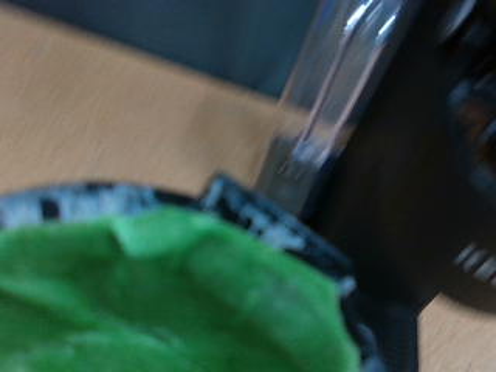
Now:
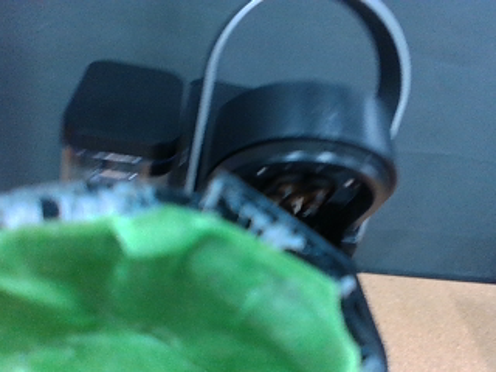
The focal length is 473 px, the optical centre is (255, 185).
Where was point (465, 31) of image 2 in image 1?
out of view
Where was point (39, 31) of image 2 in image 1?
out of view
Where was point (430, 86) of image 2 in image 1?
out of view
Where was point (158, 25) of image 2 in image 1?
out of view
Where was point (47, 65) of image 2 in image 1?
out of view
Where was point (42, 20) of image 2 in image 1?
out of view
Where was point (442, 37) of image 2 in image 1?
out of view
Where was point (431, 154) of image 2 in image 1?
out of view
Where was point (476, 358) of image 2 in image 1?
out of view
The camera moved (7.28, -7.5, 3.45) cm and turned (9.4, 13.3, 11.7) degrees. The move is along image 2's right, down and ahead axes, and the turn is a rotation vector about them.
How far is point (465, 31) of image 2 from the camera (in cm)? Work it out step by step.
Same point in image 1: out of view, so can't triangulate
Depth ≈ 59.8 cm
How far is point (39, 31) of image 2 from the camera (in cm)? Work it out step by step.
Same point in image 1: out of view, so can't triangulate
Depth ≈ 50.6 cm
